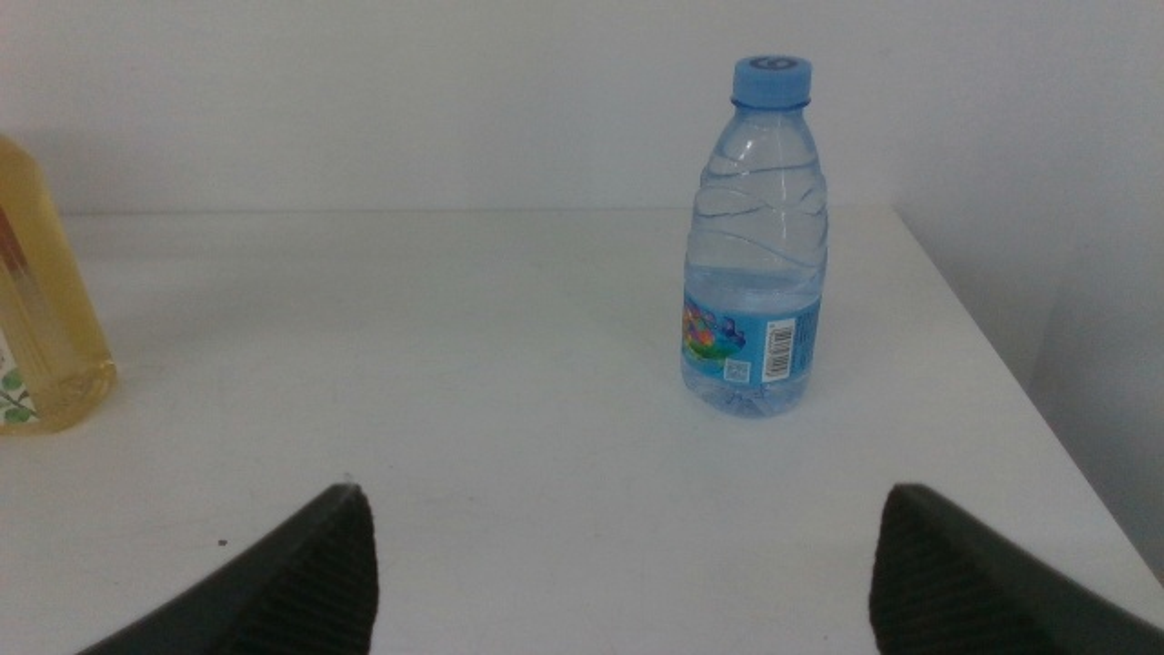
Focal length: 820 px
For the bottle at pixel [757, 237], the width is 60 mm.
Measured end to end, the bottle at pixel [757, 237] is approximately 162 mm.
